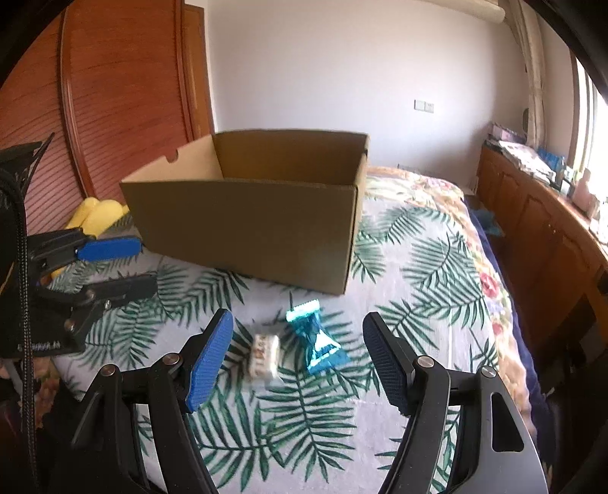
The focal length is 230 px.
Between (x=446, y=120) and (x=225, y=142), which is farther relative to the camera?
(x=446, y=120)

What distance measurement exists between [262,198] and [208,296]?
0.13 metres

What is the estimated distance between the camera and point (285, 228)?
0.20 m

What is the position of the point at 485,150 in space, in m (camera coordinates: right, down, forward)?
(1.564, -0.847, 1.347)

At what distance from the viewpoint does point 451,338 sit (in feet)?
0.61

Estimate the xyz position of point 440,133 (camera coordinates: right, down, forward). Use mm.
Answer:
(1192, -992, 1509)

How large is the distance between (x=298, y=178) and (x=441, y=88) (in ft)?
6.06

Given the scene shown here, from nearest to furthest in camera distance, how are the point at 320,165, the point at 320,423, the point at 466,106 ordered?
the point at 320,423
the point at 320,165
the point at 466,106

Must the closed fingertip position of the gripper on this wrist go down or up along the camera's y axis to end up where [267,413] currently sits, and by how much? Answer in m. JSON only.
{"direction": "down", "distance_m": 0.089}

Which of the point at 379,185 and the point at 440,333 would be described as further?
the point at 379,185

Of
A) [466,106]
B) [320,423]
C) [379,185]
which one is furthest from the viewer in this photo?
[466,106]

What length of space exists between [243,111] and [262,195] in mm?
2215

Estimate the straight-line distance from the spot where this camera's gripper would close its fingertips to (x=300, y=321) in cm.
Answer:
7.4

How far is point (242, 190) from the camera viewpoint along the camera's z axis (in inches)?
7.42

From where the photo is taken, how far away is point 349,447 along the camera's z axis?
0.405 ft

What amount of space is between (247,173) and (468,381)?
0.46 metres

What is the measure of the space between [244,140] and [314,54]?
5.740ft

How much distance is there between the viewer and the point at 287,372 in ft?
0.58

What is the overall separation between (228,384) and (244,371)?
19mm

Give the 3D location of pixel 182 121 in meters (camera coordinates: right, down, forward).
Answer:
(-0.641, -0.726, 1.043)

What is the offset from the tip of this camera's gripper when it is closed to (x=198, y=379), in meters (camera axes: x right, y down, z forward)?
(-0.037, 0.009, -0.060)

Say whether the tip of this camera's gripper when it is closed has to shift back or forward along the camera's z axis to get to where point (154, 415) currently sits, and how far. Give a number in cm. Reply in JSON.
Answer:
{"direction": "back", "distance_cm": 8.3}

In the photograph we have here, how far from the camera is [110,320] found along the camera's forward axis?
211 mm

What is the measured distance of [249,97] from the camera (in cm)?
180.0

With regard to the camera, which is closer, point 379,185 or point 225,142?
point 225,142

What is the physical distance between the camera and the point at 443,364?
166mm

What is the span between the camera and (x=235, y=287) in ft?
0.84
